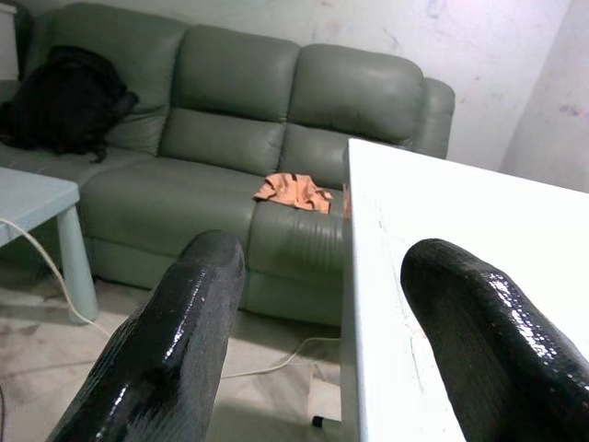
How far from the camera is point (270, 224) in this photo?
3.512ft

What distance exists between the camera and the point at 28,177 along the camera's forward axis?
984mm

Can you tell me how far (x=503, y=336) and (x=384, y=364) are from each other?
179mm

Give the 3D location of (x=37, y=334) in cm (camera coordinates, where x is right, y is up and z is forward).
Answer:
(-72.9, -32.0, 104.9)

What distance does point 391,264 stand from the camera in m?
0.35

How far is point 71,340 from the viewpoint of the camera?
3.466ft

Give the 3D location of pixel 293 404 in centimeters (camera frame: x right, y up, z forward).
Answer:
(-1.3, -49.7, 101.2)

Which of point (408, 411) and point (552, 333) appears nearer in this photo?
point (552, 333)

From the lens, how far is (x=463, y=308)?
0.246 ft

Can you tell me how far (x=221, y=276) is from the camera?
78 millimetres

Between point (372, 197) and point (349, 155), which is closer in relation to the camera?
point (372, 197)

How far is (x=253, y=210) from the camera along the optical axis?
1093mm

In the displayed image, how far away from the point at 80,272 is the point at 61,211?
0.687 feet

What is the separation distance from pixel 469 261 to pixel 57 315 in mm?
1321

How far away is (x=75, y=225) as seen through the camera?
3.309ft

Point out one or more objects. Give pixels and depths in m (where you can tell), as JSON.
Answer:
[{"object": "dark bag", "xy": [68, 102]}, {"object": "orange cloth", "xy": [292, 192], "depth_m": 1.197}]

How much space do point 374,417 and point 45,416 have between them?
98.1 cm

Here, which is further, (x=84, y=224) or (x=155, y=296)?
(x=84, y=224)
